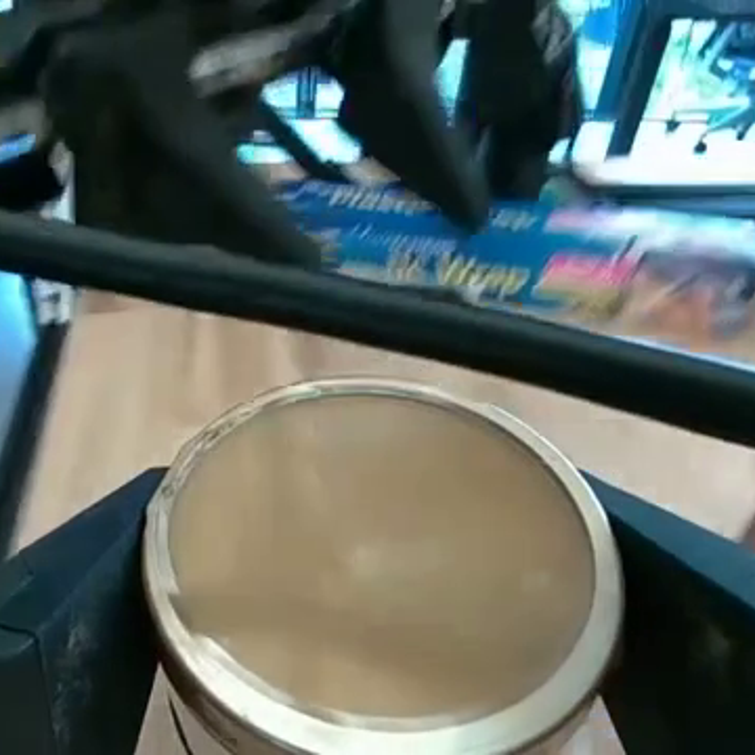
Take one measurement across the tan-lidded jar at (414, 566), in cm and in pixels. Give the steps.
Physical span ≈ 5.6 cm
Opposite edges: (141, 566), (619, 566)
Apparent span = 619 − 141 = 478 px
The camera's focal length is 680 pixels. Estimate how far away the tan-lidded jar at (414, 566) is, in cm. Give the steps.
Distance from the camera = focal length × physical span / apparent span = 680 × 5.6 / 478 = 8.0 cm
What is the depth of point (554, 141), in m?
0.545
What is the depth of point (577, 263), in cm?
46.4
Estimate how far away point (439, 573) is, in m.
0.083
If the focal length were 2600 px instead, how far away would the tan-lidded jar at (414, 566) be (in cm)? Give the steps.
Distance from the camera = focal length × physical span / apparent span = 2600 × 5.6 / 478 = 30.5 cm
